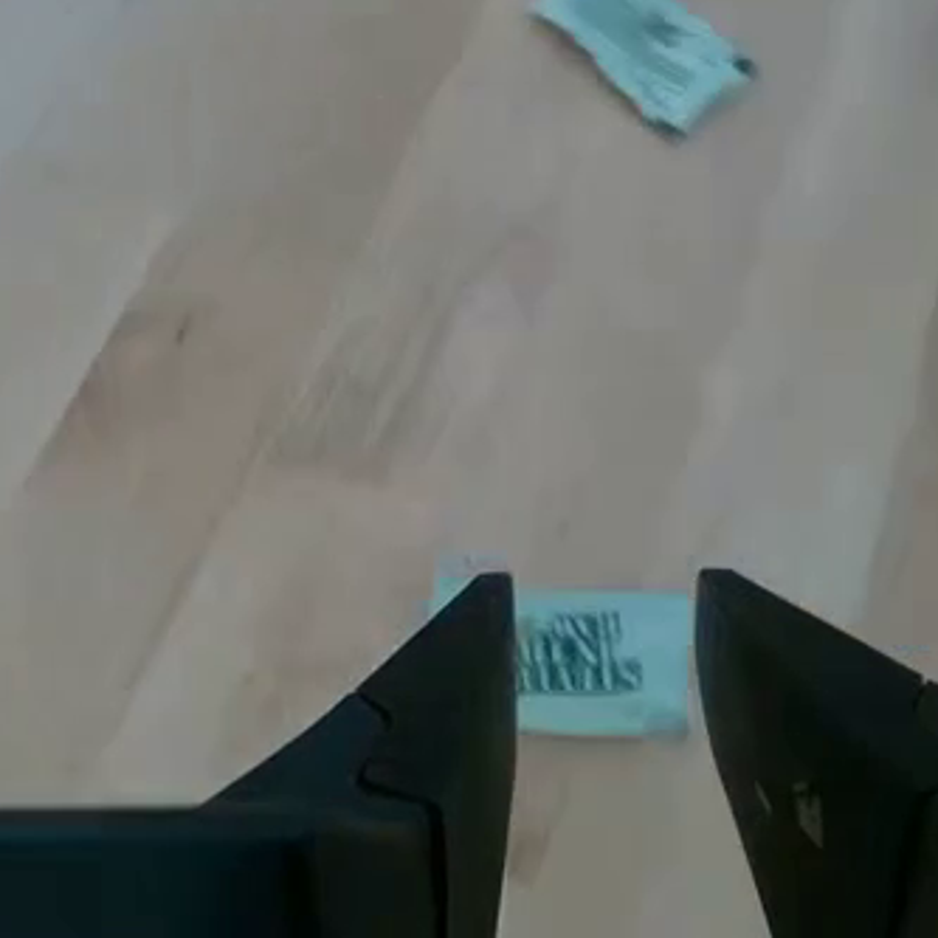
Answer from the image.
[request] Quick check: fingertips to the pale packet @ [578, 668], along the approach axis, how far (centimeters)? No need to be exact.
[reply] 6 centimeters.
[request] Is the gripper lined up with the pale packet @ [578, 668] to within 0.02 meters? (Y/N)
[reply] N
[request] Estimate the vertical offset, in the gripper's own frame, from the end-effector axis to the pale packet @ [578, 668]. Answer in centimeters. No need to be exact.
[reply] Down 5 centimeters.
